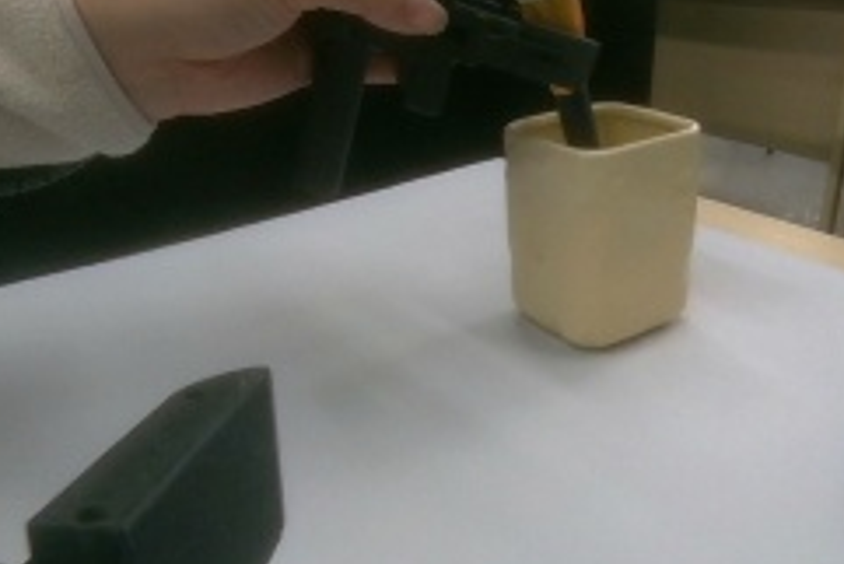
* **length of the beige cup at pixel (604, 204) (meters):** 0.140
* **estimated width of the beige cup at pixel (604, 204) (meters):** 0.095
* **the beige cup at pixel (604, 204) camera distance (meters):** 0.365
